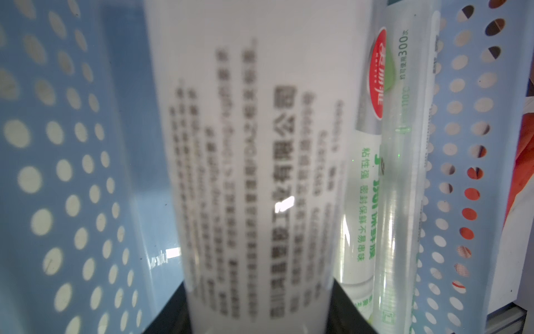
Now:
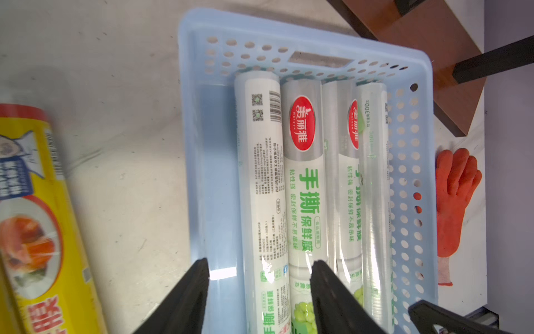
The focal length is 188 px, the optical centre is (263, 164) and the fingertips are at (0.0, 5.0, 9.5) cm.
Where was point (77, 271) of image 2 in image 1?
out of view
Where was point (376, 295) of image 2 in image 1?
[389, 323]
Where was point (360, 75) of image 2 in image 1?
out of view
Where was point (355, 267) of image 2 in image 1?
[364, 294]
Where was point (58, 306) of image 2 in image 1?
out of view
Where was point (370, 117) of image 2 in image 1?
[407, 61]
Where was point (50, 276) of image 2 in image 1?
out of view
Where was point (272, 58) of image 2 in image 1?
out of view
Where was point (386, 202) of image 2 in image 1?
[417, 200]
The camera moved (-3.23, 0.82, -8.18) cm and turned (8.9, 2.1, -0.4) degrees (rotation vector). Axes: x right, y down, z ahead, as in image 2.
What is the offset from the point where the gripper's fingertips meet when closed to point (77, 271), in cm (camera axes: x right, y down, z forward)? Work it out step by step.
Match in image 1: out of view, so can't triangulate
Depth by eye ≈ 15.4 cm
Right of the camera ≈ -15.4 cm
Down from the camera ≈ 8.3 cm
Offset = (right, down, depth) - fingertips = (-15.4, 8.3, 15.4) - (0.0, 5.0, 9.5) = (-15.4, 3.3, 5.9) cm
Would closing now pinch that exact spot? no
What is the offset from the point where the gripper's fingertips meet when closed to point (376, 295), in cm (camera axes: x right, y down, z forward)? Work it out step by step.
Match in image 1: (389, 323)
Lens distortion: small
With the camera's turn undone = (389, 323) rotated by (-8.9, -2.1, 0.4) degrees = (397, 377)
Parallax in y = 377 - 295 = 82 px
Pixels from centre = 377 - 164 = 213 px
Depth = (focal length × move down - pixels from centre × move ahead) / parallax = (188 × 0.82 - 213 × (-8.18)) / 82 = (154.16 - (-1742.34)) / 82 = 1896.5 / 82 = 23.1 cm
Right of the camera ≈ 14.1 cm
Down from the camera ≈ 15.1 cm
Offset = (right, down, depth) - fingertips = (14.1, 15.1, 23.1) - (0.0, 5.0, 9.5) = (14.1, 10.1, 13.6) cm
Would closing now pinch that exact spot? no
